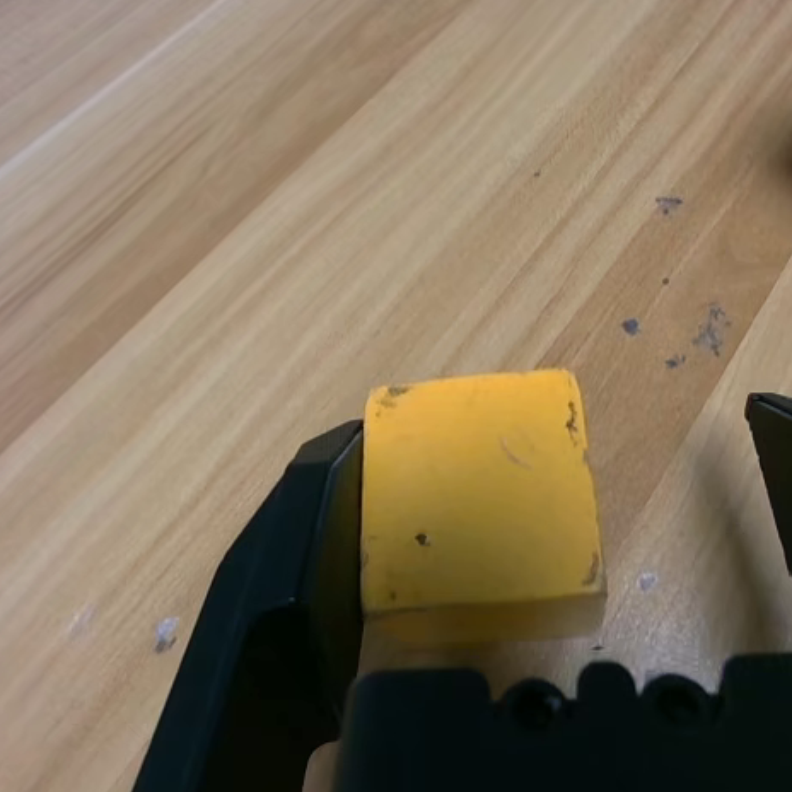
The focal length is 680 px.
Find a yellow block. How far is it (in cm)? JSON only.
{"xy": [482, 535], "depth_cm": 10.5}
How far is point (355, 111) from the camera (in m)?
0.21
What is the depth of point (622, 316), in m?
0.17
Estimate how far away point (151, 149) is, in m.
0.21
